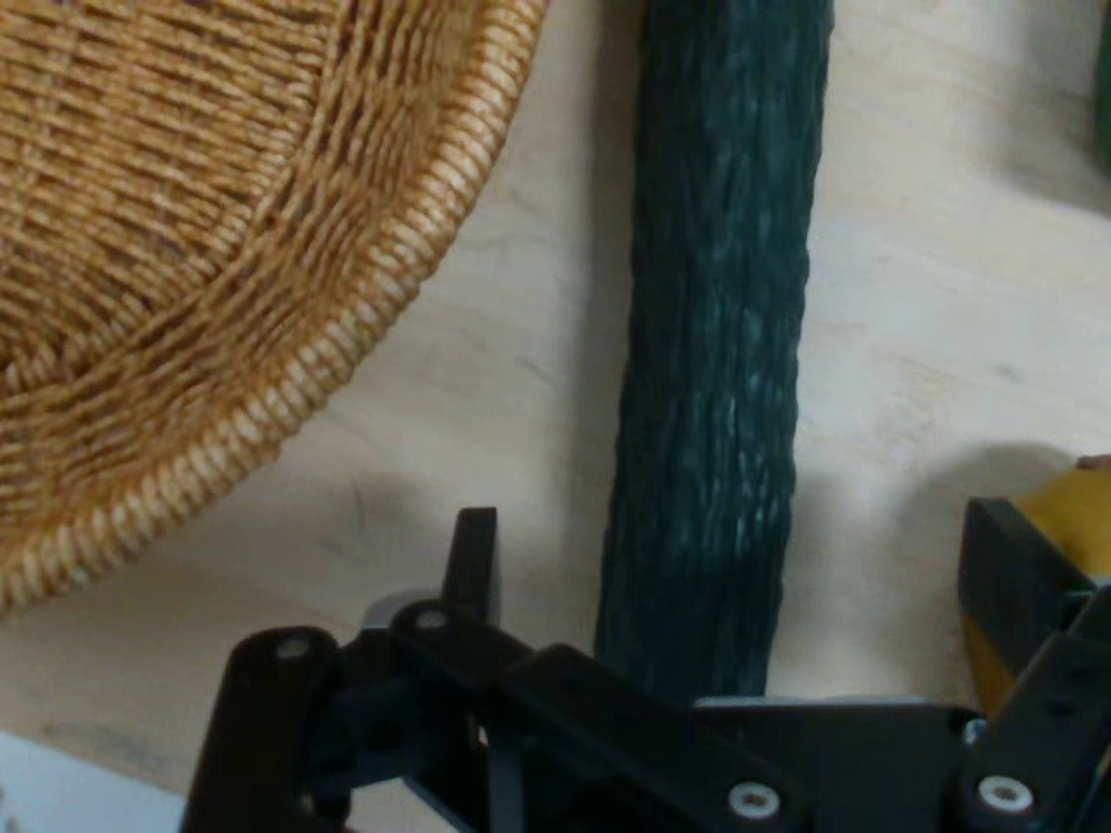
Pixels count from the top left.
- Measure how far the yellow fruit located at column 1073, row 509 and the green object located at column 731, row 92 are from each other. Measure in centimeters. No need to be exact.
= 10
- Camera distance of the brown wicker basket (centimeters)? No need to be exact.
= 22
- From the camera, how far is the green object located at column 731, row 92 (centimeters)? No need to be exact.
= 20
